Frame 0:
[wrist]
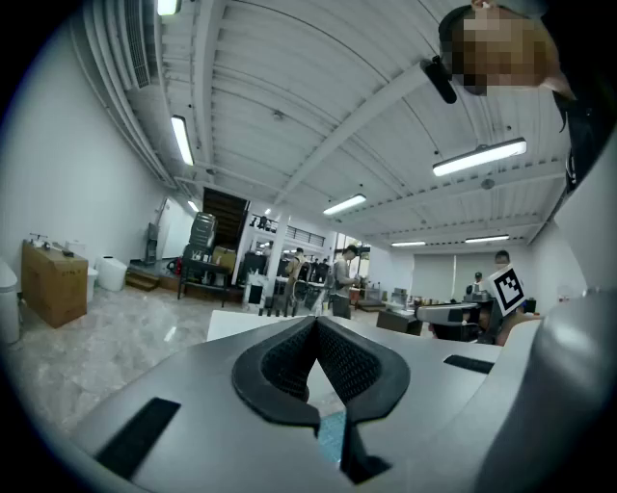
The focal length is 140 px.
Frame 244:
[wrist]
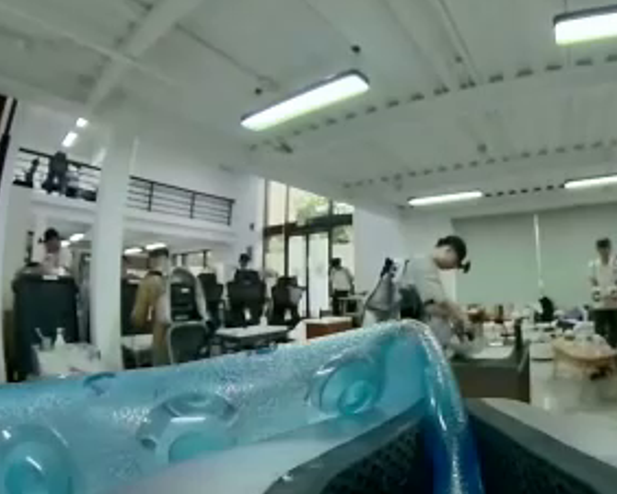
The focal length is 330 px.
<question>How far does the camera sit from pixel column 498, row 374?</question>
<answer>It's about 1.57 m away.</answer>
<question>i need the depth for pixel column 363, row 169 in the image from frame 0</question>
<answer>2.18 m.</answer>
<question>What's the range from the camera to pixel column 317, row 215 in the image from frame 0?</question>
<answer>Depth: 4.51 m.</answer>
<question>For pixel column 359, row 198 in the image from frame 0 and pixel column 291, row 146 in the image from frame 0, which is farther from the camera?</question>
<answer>Pixel column 359, row 198 in the image from frame 0 sits farther back.</answer>
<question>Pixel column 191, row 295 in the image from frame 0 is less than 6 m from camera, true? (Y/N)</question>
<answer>Y</answer>
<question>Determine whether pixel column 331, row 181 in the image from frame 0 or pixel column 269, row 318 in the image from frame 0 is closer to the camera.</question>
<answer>The nearer one is pixel column 269, row 318 in the image from frame 0.</answer>
